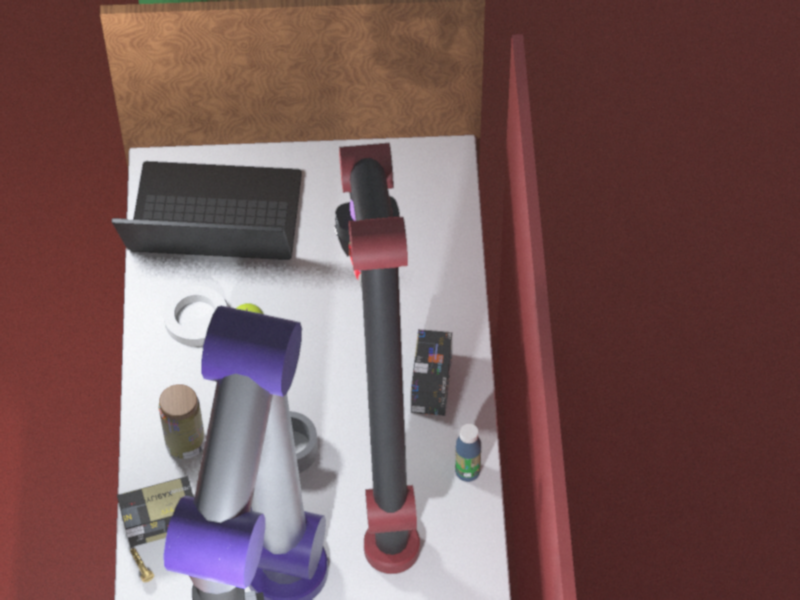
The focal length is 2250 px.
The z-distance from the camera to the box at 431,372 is 3.89m.
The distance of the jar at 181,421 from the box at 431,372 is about 0.44m.
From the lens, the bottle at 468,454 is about 3.77m away.
